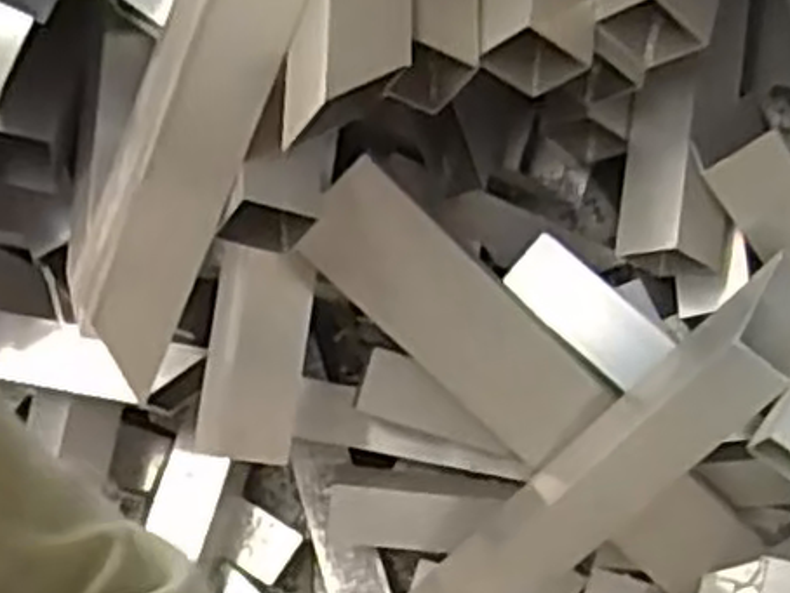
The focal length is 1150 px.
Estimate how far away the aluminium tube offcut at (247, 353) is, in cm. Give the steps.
Endpoints: (271, 251), (240, 461)
True span ≈ 16.0 cm
Span in pixels = √((271 − 240)² + (461 − 251)²) = 212 px
Distance from the camera = focal length × true span ÷ span in pixels = 1150 × 16.0 ÷ 212 = 86.8 cm
